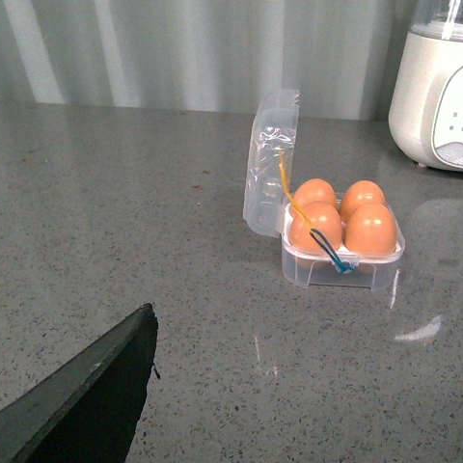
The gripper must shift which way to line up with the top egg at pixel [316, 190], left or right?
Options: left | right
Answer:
right
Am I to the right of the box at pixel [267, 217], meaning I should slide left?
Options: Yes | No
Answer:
Yes
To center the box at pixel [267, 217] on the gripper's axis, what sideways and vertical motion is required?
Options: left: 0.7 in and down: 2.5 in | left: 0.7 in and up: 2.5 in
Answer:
left: 0.7 in and down: 2.5 in
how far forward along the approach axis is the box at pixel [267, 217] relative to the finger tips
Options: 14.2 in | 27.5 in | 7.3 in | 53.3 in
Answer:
7.3 in
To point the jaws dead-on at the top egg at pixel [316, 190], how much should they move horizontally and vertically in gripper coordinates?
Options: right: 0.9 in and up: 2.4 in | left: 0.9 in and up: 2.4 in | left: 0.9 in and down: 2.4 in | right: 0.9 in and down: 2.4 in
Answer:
right: 0.9 in and down: 2.4 in
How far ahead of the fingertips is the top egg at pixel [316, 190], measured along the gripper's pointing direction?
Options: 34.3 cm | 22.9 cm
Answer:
22.9 cm
